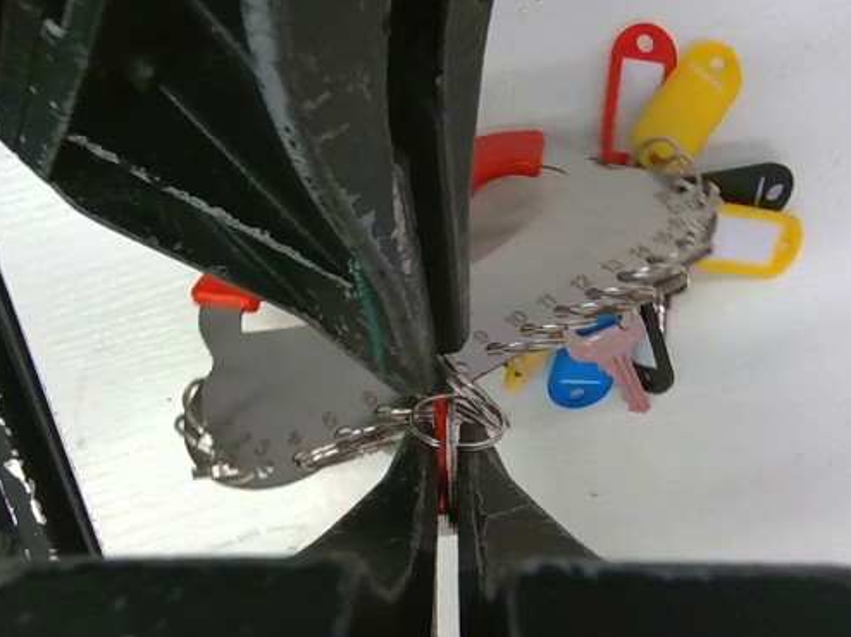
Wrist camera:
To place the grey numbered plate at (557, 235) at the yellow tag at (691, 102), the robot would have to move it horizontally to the right in the image.
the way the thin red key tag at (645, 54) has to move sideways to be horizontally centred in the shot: left.
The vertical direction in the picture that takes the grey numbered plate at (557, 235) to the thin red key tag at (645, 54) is up.
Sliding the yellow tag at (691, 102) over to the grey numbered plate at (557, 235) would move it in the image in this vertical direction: down.
